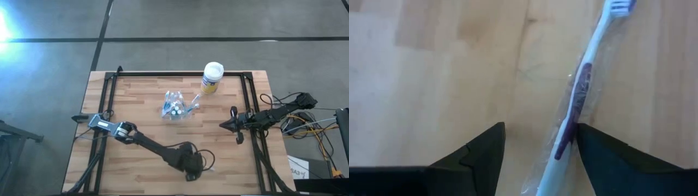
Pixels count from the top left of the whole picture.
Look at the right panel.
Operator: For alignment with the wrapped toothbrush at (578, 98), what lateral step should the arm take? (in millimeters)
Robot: It comes to 21 mm to the right.
